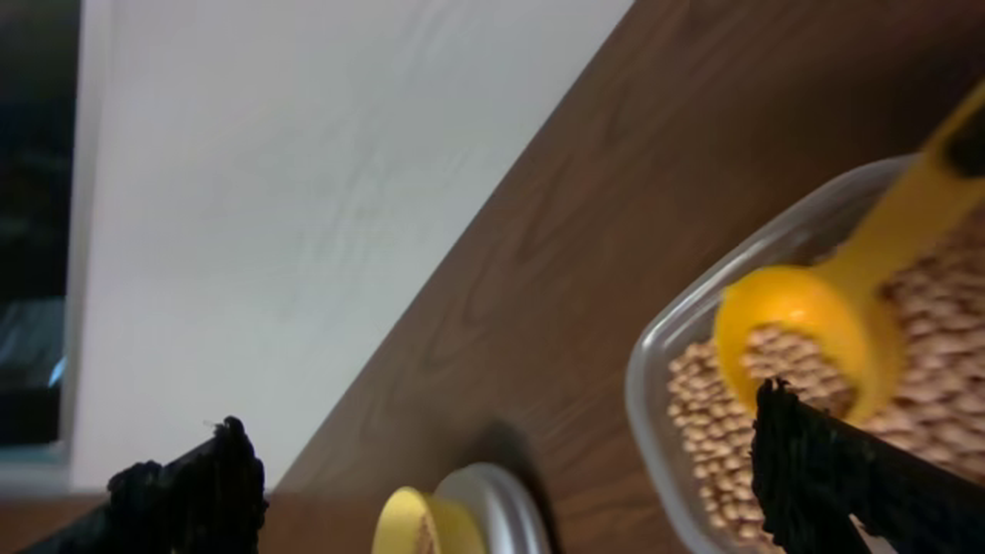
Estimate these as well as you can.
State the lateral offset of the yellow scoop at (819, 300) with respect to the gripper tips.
Right: 0.127 metres.
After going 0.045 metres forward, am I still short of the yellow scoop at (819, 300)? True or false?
True.
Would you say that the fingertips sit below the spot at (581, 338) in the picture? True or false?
True.
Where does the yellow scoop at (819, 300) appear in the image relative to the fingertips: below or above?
Above.
